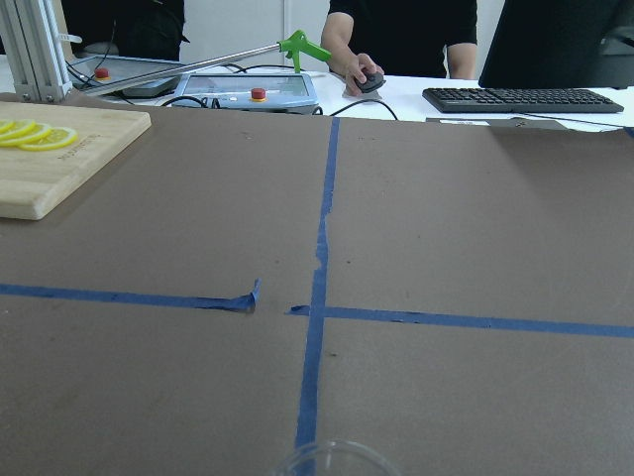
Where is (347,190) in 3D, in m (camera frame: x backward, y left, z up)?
(-0.453, -0.029, 0.045)

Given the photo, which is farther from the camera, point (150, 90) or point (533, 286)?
point (150, 90)

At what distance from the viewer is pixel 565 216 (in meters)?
0.430

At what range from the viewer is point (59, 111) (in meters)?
0.557

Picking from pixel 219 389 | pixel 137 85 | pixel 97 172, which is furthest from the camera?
pixel 137 85

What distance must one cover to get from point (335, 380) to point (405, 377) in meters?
0.041

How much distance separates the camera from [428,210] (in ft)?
1.402

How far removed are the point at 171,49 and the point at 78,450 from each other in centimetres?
143.7

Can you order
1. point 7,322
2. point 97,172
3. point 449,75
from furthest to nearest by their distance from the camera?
point 449,75 > point 97,172 > point 7,322

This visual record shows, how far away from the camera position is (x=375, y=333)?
29.0 centimetres

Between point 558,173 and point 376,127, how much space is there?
227 mm

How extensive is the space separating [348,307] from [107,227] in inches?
8.42

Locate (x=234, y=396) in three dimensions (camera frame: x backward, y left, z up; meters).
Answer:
(-0.246, 0.045, -0.086)

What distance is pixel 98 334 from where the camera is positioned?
279 millimetres

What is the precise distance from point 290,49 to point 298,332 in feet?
3.248

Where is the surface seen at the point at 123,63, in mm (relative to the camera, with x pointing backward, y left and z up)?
(-1115, 475, 420)

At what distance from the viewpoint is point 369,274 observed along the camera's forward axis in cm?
34.2

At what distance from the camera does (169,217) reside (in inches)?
15.63

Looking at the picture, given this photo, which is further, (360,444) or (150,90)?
(150,90)

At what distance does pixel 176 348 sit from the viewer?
273 millimetres

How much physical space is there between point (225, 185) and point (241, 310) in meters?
0.184

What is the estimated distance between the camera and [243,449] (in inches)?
8.69
